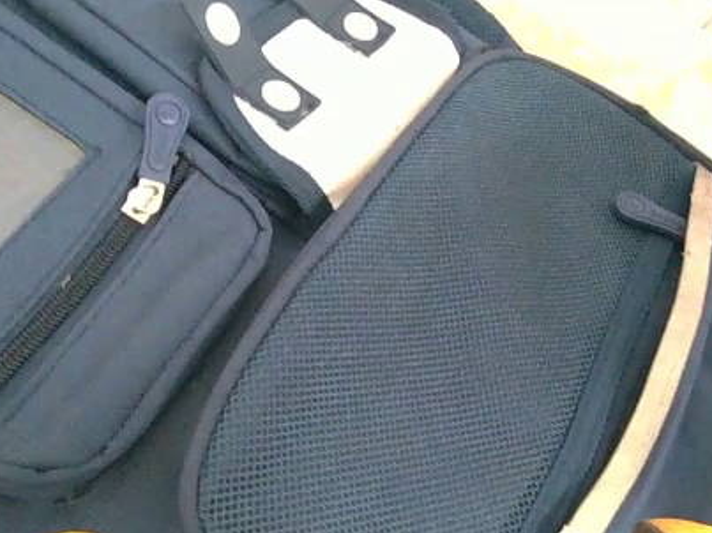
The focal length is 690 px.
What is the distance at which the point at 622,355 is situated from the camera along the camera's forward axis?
8.55 inches

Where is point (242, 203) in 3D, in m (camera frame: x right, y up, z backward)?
(-0.037, 0.020, -0.230)

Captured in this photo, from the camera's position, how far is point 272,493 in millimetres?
162

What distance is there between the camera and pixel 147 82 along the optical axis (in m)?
0.24

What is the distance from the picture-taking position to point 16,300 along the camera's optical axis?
19.3 centimetres

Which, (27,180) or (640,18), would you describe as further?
(640,18)

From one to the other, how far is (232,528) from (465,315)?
9.0cm

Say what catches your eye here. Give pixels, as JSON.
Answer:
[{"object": "mesh pocket", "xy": [456, 397]}]

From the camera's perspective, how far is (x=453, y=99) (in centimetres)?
23.5

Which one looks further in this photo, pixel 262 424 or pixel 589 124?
pixel 589 124

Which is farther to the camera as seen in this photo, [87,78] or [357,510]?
[87,78]

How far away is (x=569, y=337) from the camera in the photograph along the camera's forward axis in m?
0.21

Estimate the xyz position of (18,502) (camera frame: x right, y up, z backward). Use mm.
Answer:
(-86, -60, -173)

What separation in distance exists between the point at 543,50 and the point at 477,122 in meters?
0.28

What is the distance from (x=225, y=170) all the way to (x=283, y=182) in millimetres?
20

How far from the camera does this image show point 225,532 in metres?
0.15

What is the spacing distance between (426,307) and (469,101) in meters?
0.08

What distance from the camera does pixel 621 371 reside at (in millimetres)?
214
